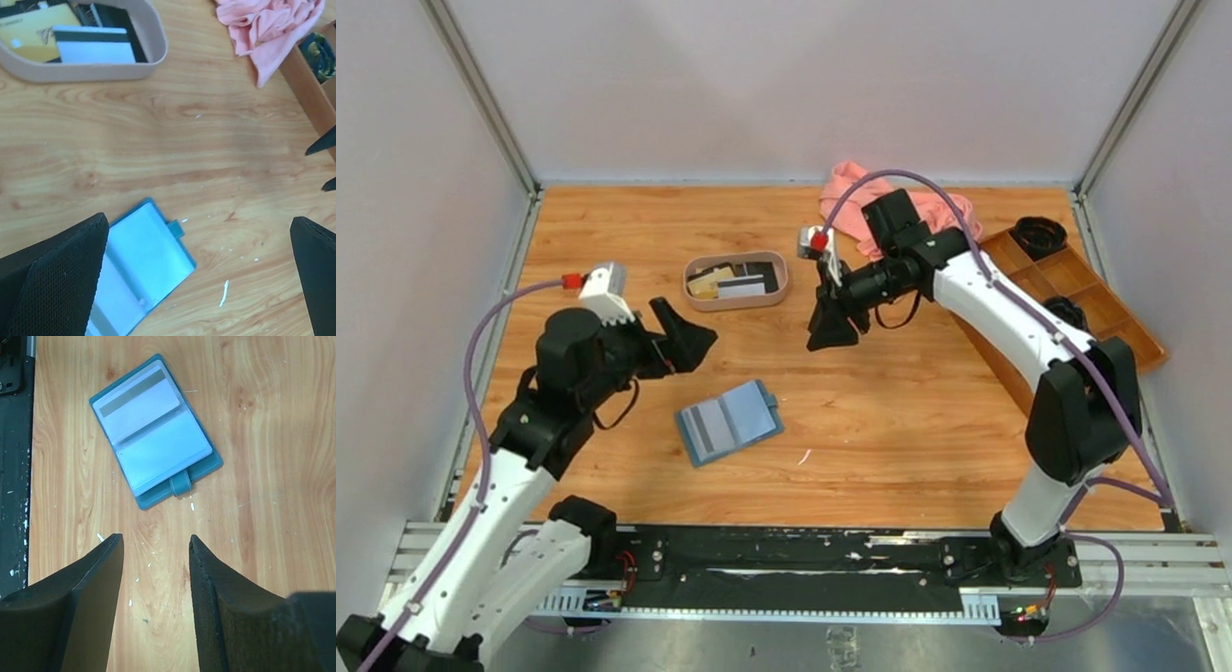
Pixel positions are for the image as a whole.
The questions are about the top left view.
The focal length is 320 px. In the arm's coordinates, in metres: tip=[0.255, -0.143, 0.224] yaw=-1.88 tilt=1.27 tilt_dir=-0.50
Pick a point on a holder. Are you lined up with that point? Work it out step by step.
Holder: at (142, 264)
Where the gripper would land if lowered vertically: (86, 255)
Error right in the image: about 0.058 m
Error up in the image: about -0.007 m
Image right, in the arm's axes = (cos(yaw), sin(yaw)) = (cos(-1.88), sin(-1.88)) = (-0.304, -0.953)
Image up, in the arm's axes = (-sin(yaw), cos(yaw)) = (0.953, -0.304)
Move = error right * image right + error up * image up = 0.058 * (-0.304, -0.953) + (-0.007) * (0.953, -0.304) = (-0.024, -0.053) m
New position = tip + move = (0.255, -0.143) + (-0.024, -0.053) = (0.231, -0.196) m
Distance to move = sqrt((-0.024)^2 + (-0.053)^2) = 0.058 m
Lined up (within 0.02 m)? 0.058 >= 0.02, so no
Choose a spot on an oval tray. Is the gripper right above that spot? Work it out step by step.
Oval tray: at (75, 72)
Where the gripper would land if lowered vertically: (86, 255)
Error right in the image: about -0.046 m
Error up in the image: about 0.183 m
Image right, in the arm's axes = (cos(yaw), sin(yaw)) = (cos(-1.88), sin(-1.88)) = (-0.304, -0.953)
Image up, in the arm's axes = (-sin(yaw), cos(yaw)) = (0.953, -0.304)
Move = error right * image right + error up * image up = -0.046 * (-0.304, -0.953) + 0.183 * (0.953, -0.304) = (0.188, -0.012) m
New position = tip + move = (0.255, -0.143) + (0.188, -0.012) = (0.443, -0.155) m
Distance to move = sqrt(0.188^2 + (-0.012)^2) = 0.188 m
Lined up (within 0.02 m)? 0.188 >= 0.02, so no
